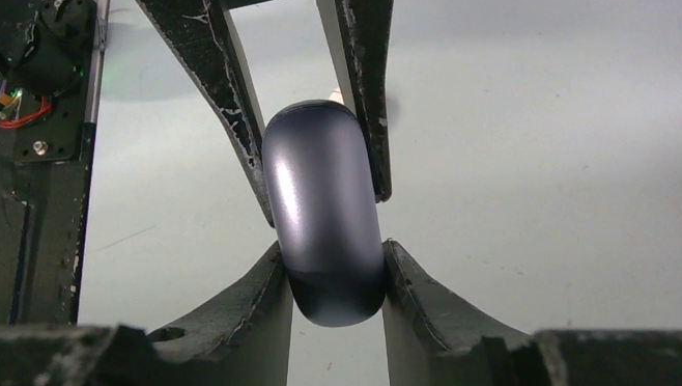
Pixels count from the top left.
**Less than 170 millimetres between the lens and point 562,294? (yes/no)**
no

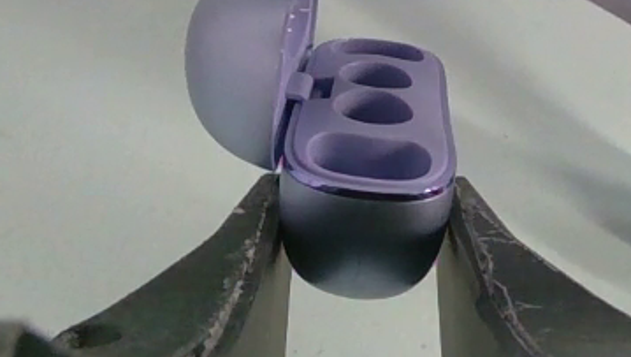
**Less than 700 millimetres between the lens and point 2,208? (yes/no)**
yes

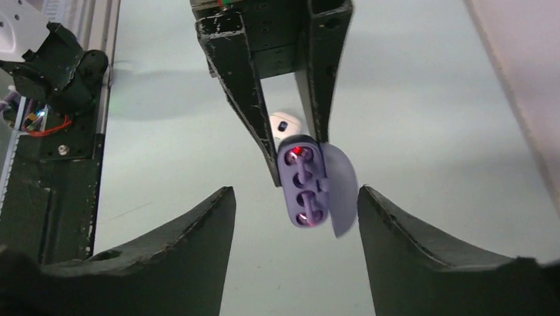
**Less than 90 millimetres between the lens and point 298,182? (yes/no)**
no

